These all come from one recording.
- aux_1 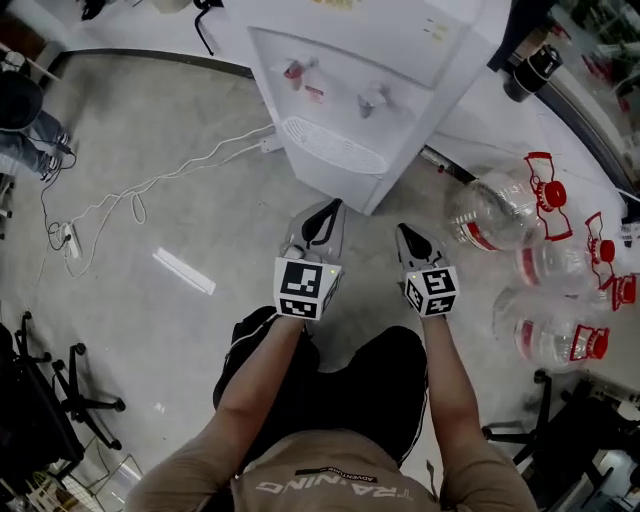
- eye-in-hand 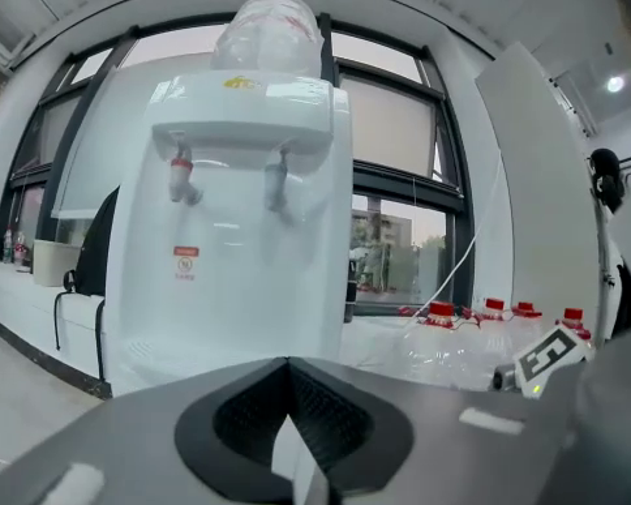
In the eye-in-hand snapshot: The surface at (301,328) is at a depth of 22.9 centimeters.
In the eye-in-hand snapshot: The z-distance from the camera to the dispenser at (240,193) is 23.8 centimeters.
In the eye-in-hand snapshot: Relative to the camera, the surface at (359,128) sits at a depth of 114.1 centimeters.
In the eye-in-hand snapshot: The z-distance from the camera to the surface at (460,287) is 109.9 centimeters.
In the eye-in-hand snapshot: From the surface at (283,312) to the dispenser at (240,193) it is 16.1 centimeters.
